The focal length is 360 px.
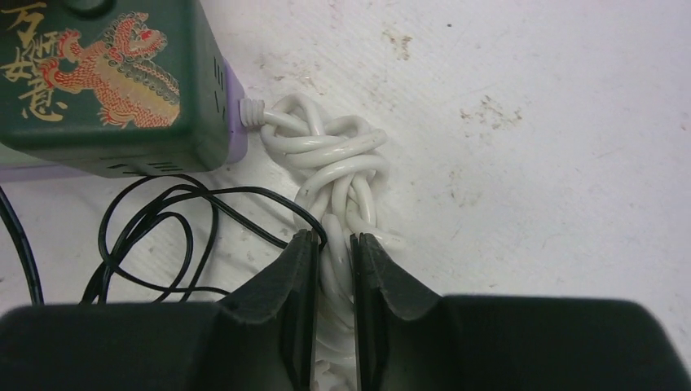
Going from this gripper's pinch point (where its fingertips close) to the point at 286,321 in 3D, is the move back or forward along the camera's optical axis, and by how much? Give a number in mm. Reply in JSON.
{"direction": "back", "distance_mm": 84}

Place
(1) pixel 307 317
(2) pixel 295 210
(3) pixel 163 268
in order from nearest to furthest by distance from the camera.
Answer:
(1) pixel 307 317, (2) pixel 295 210, (3) pixel 163 268

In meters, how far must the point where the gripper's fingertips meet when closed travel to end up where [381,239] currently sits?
0.03

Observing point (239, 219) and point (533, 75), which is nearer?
point (239, 219)

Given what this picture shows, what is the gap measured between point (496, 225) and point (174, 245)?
0.583 feet

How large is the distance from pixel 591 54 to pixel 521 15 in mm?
51

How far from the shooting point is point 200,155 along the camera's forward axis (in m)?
0.12

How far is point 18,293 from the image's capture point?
0.576 feet

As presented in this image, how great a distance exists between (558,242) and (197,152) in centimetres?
20.0

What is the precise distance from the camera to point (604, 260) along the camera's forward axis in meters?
0.21

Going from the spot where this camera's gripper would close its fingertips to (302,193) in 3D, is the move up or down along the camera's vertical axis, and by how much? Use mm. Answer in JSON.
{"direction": "up", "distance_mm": 19}

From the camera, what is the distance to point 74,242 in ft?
0.59

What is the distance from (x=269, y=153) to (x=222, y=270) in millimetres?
67

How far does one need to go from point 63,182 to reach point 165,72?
0.13 metres

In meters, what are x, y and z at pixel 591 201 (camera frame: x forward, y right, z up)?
(0.210, 0.149, -0.004)

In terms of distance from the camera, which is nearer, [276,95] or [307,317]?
[307,317]

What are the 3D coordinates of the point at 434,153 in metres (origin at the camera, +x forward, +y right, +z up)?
(0.203, 0.053, 0.024)

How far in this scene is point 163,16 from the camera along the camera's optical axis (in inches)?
4.03

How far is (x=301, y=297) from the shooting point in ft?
0.28

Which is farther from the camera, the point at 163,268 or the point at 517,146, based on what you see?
the point at 517,146

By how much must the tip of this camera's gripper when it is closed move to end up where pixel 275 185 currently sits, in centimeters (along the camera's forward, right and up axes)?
(4.3, -3.3, 2.3)

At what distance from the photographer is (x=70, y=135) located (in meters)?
0.10

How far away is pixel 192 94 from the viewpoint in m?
0.10

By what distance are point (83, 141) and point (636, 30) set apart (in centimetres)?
30.4

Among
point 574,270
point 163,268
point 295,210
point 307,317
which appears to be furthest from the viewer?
point 574,270

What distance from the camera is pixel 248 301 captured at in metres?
0.07

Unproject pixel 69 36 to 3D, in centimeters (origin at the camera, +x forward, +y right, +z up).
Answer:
(9.8, -7.7, 4.5)
